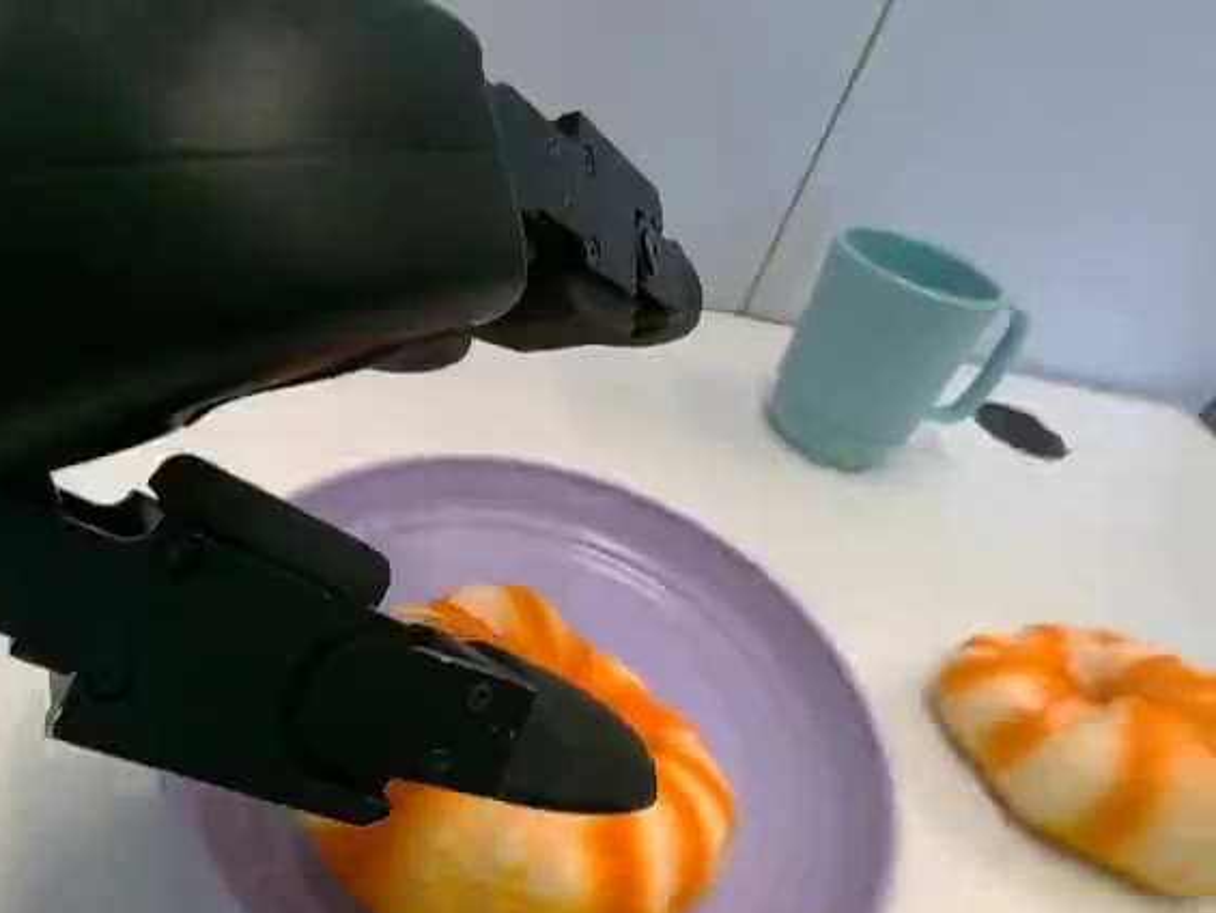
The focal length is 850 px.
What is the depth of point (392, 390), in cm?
37.7
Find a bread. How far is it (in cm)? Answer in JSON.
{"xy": [549, 864], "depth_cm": 18.0}
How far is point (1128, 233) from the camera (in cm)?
51.3
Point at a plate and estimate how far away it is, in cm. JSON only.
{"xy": [786, 713], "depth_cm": 27.1}
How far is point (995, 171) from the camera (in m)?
0.474
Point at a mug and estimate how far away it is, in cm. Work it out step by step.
Pixel: (883, 347)
Opposite edges: (850, 471), (944, 251)
Size in the image = √((944 - 850)² + (471 - 251)²) = 239 px
Physical size ≈ 11.4 cm
Distance = focal length · physical size / size in the image = 850 · 11.4 / 239 = 40.5 cm
